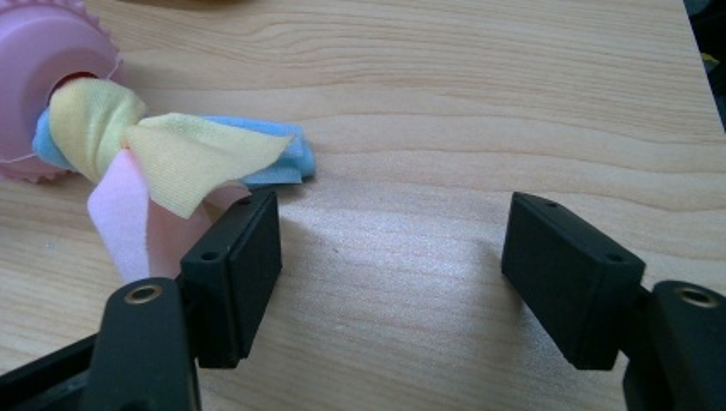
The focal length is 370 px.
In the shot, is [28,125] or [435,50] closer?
[28,125]

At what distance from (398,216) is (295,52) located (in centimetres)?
8.2

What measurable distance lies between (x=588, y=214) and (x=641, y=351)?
0.07 metres

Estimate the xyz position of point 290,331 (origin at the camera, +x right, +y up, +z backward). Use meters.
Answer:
(-0.019, -0.033, -0.096)

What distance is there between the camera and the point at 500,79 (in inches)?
5.51

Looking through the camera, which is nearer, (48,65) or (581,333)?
(581,333)

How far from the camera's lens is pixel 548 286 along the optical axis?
2.71 inches

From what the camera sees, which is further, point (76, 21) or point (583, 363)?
point (76, 21)

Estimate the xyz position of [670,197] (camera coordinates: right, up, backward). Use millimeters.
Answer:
(96, 2, -115)

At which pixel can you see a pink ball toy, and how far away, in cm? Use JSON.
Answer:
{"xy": [43, 77], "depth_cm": 8.9}

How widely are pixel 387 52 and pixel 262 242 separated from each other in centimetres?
10.0

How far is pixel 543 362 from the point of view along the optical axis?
0.304 ft

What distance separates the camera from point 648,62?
5.70 inches

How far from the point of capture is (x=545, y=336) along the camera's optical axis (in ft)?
0.31

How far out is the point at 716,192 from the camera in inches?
4.58

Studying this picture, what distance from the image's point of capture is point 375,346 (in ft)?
0.31

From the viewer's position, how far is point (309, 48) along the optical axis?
0.487 ft

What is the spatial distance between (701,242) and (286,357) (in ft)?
0.40
